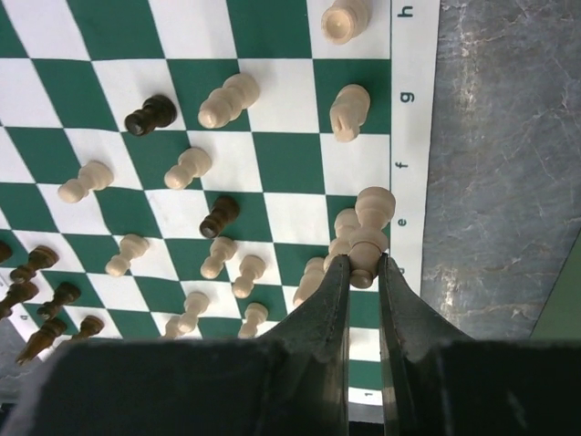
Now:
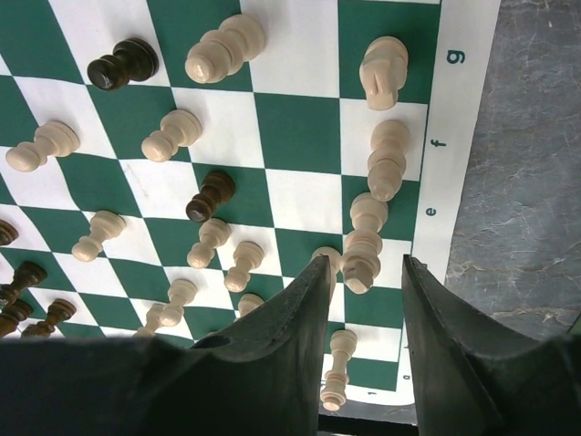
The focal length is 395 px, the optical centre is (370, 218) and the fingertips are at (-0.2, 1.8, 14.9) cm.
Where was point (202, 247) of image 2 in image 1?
[213, 260]
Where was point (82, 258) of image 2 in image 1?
[113, 274]
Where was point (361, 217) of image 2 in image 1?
[342, 228]
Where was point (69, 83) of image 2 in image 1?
[107, 131]
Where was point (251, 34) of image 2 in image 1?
[247, 88]
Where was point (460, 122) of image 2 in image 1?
[417, 147]
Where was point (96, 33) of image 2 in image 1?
[129, 93]
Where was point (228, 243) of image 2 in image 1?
[234, 258]
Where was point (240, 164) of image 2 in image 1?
[242, 190]
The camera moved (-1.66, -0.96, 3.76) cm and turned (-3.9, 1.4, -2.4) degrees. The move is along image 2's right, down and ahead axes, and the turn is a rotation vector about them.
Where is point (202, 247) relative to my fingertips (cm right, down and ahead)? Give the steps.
Match in image 1: (213, 260)
Lens distortion: small
Corrected for the turn = (213, 260) rotated by (3.9, -1.4, 2.4) degrees = (201, 226)
Shift in y = 226 − 247 = -21 px
Pixels from centre = 226 − 218 = 8 px
Depth = (focal length × move down − pixels from centre × move ahead) ÷ shift = (395 × (-0.96) − 8 × 3.76) ÷ (-21) = (-379.2 − 30.08) ÷ (-21) = -409.28 ÷ (-21) = 19.5 cm
Right of the camera = (x − centre x) × depth ÷ focal length = (202 − 370) × 19.5 ÷ 395 = -8.3 cm
Down from the camera = (y − centre y) × depth ÷ focal length = (247 − 218) × 19.5 ÷ 395 = 1.4 cm
Offset = (right, down, depth) − fingertips = (-8.3, 1.4, 19.5) − (-0.2, 1.8, 14.9) = (-8.1, -0.4, 4.6) cm
Between the fingers? no
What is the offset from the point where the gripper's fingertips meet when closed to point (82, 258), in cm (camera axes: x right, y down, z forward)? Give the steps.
Match in image 1: (113, 274)
Lens distortion: small
Corrected for the turn = (113, 274) rotated by (3.9, -1.4, 2.4) degrees = (99, 236)
Shift in y = 236 − 258 = -22 px
Pixels from centre = 236 − 218 = 18 px
Depth = (focal length × move down − pixels from centre × move ahead) ÷ shift = (395 × (-0.96) − 18 × 3.76) ÷ (-22) = (-379.2 − 67.68) ÷ (-22) = -446.88 ÷ (-22) = 20.3 cm
Right of the camera ≈ -15.0 cm
Down from the camera ≈ 2.1 cm
Offset = (right, down, depth) − fingertips = (-15.0, 2.1, 20.3) − (-0.2, 1.8, 14.9) = (-14.8, 0.3, 5.4) cm
Between the fingers? no
